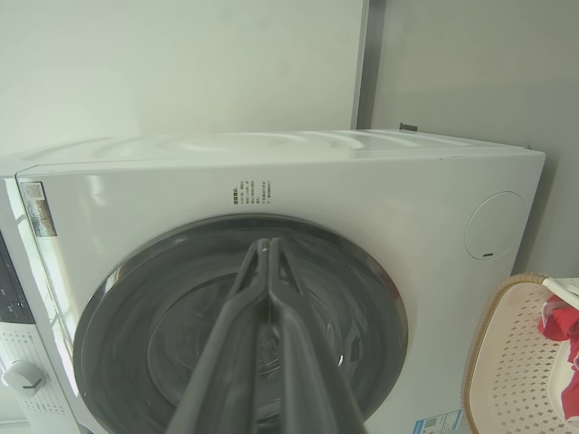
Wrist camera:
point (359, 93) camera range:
105 cm
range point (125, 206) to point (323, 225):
25 cm
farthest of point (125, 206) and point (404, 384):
Point (404, 384)
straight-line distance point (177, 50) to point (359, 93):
59 cm
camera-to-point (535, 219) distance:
50 cm
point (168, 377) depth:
47 cm
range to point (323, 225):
41 cm
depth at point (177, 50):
89 cm
